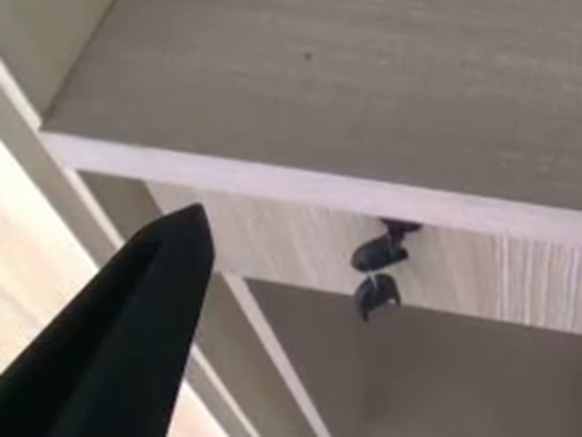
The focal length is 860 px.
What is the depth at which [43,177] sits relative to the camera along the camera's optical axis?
48.8cm

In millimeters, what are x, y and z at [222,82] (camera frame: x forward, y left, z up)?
(459, 32, 69)

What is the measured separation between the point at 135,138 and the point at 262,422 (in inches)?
16.85

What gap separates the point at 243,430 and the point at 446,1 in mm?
467

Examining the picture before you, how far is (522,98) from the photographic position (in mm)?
415

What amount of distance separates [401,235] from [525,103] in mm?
92

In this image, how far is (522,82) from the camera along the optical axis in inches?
16.58

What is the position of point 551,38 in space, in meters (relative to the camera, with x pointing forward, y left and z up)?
(0.435, -0.136, 0.095)

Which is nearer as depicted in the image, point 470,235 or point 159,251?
point 159,251

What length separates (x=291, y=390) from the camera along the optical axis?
2.540 feet

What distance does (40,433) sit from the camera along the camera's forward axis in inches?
3.67

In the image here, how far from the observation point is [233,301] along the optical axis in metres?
0.690

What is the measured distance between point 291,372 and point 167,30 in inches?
13.75

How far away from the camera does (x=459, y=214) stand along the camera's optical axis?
0.403 m

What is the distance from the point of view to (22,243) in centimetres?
54.7

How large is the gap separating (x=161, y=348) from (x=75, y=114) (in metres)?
0.369

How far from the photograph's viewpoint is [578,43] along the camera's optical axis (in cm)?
42.9

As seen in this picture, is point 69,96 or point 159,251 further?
point 69,96

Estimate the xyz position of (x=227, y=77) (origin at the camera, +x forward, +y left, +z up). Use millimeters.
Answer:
(461, 30, 72)
